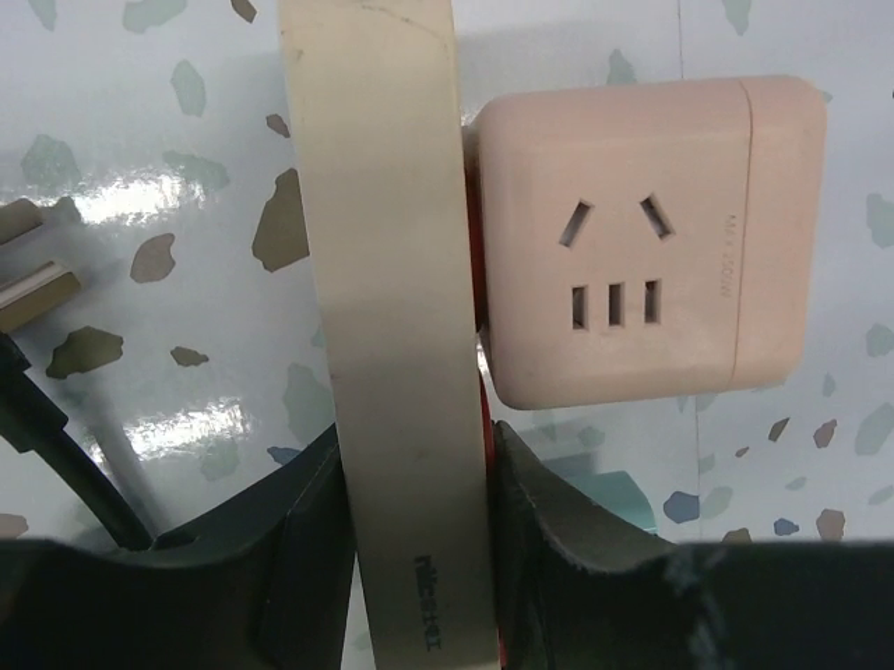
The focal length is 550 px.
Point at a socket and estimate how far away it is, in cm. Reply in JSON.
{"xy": [657, 203], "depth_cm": 8.8}
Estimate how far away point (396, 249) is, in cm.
9.2
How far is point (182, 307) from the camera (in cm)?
13.5
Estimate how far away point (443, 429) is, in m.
0.102
